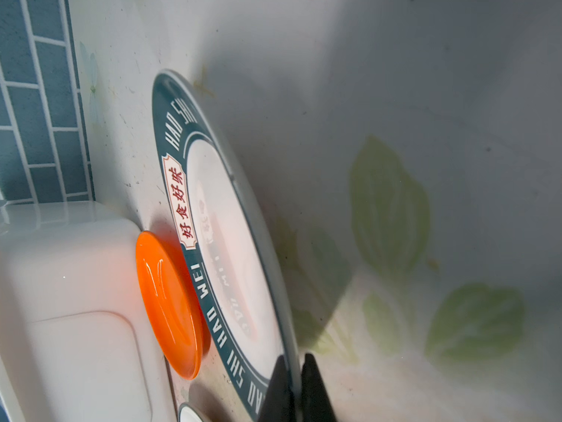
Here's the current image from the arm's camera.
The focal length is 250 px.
Please compare the spot at pixel (141, 298) and the spot at pixel (45, 172) and say which is nearer to the camera.
spot at pixel (141, 298)
hey which is further back, the spot at pixel (96, 173) or the spot at pixel (88, 250)
spot at pixel (96, 173)
Do you think the spot at pixel (207, 390) or the spot at pixel (324, 365) is closer to the camera?
spot at pixel (324, 365)
depth from camera for the spot at pixel (100, 411)
(Unit: meters) Leave out the unit.
0.296
